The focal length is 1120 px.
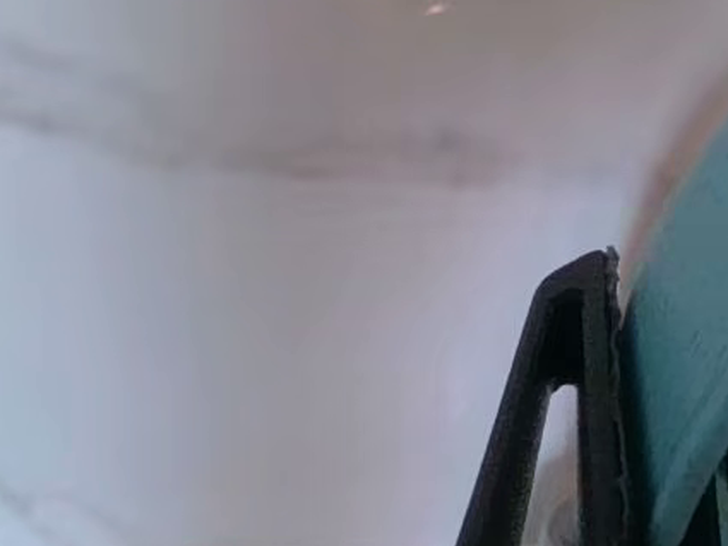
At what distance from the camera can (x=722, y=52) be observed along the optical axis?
0.441 meters

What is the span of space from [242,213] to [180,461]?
0.391 ft

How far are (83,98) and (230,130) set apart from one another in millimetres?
51

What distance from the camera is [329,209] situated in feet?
1.450

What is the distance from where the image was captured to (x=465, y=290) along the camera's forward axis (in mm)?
472

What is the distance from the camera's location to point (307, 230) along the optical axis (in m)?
0.445

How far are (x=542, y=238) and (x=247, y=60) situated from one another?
0.143m

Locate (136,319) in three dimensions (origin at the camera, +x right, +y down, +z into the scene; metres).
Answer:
(-0.086, 0.018, 0.449)

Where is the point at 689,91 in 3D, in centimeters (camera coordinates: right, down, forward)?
(13.4, -7.4, 44.7)

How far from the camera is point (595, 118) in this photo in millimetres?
445

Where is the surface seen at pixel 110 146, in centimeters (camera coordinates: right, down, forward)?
(-8.7, -4.4, 41.3)

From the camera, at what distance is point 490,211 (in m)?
0.457

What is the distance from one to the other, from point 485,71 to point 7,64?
167 mm

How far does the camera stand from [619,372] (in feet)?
0.368

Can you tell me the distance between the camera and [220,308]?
17.86 inches

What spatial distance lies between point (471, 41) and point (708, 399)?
0.342m

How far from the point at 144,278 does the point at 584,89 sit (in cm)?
18.5

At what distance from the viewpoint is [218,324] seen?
45.7 centimetres
